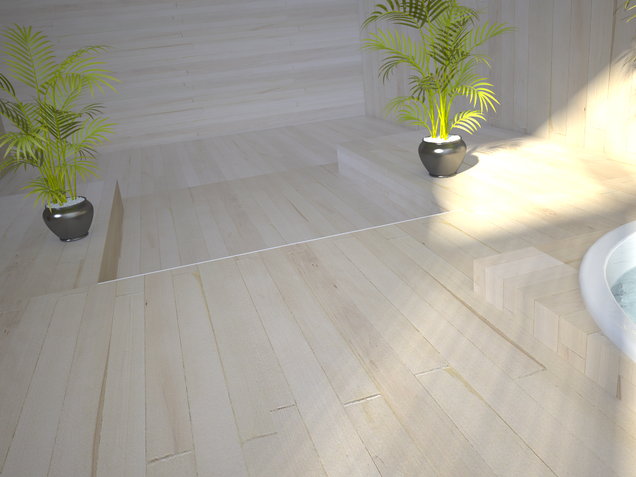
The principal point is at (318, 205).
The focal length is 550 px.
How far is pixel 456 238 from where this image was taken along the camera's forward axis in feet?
8.31

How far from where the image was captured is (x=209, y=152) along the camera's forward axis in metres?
6.28

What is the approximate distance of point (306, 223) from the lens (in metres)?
3.69

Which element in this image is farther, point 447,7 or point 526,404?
point 447,7

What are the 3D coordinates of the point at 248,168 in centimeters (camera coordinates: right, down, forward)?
(-68, -36, 535)

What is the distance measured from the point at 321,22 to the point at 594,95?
171 inches

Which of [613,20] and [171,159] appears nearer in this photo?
[613,20]

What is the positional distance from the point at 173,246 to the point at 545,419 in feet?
8.63

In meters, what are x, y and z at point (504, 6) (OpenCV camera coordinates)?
(1.50, -1.60, 4.42)

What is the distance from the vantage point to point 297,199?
4231 millimetres

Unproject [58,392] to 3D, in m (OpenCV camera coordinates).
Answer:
(-0.79, 0.57, 1.68)

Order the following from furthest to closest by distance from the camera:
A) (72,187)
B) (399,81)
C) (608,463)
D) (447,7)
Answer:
1. (399,81)
2. (72,187)
3. (447,7)
4. (608,463)

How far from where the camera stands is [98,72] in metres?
6.64

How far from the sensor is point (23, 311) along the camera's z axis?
2.24 meters

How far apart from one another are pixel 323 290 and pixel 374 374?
1.91ft

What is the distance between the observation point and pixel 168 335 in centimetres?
195

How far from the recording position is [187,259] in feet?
10.8

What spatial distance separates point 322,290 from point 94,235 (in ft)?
5.15

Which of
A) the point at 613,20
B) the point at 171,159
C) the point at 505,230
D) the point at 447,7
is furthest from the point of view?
the point at 171,159

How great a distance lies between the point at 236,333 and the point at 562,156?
2720 millimetres

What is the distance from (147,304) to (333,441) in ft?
3.65

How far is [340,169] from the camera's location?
481cm

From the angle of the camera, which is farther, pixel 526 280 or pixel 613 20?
pixel 613 20
